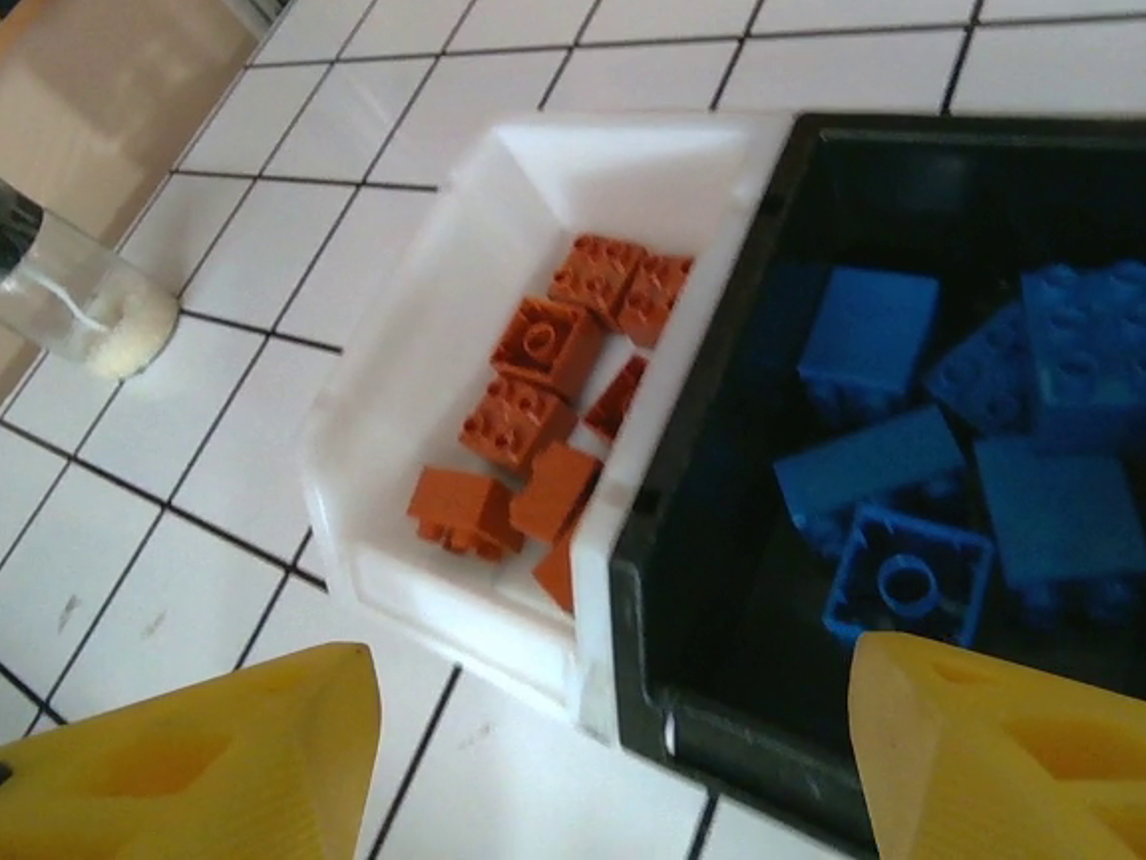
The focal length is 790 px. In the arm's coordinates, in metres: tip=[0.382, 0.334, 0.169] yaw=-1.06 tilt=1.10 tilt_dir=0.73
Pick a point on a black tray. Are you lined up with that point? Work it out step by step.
Black tray: pixel (643, 644)
Going straight down, the gripper lands at: (807, 791)
Gap right in the picture ~ -0.031 m
Gap up in the picture ~ 0.031 m
Picture right, in the arm's axes = (cos(yaw), sin(yaw)) = (cos(-1.06), sin(-1.06)) = (0.489, -0.872)
Picture up, in the arm's axes = (-sin(yaw), cos(yaw)) = (0.872, 0.489)
Move = gap right * picture right + gap up * picture up = -0.031 * (0.489, -0.872) + 0.031 * (0.872, 0.489) = (0.012, 0.042) m
Target = tip + move = (0.382, 0.334) + (0.012, 0.042) = (0.394, 0.376) m
Length of the move = sqrt(0.012**2 + 0.042**2) = 0.044 m
Lined up (within 0.02 m)? 0.044 >= 0.02, so no
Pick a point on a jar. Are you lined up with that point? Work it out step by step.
Jar: pixel (46, 283)
Going straight down, the gripper lands at: (807, 791)
Gap right in the picture ~ -0.339 m
Gap up in the picture ~ 0.245 m
Picture right, in the arm's axes = (cos(yaw), sin(yaw)) = (cos(-1.06), sin(-1.06)) = (0.489, -0.872)
Picture up, in the arm's axes = (-sin(yaw), cos(yaw)) = (0.872, 0.489)
Move = gap right * picture right + gap up * picture up = -0.339 * (0.489, -0.872) + 0.245 * (0.872, 0.489) = (0.048, 0.415) m
Target = tip + move = (0.382, 0.334) + (0.048, 0.415) = (0.430, 0.749) m
Length of the move = sqrt(0.048**2 + 0.415**2) = 0.418 m
Lined up (within 0.02 m)? 0.418 >= 0.02, so no
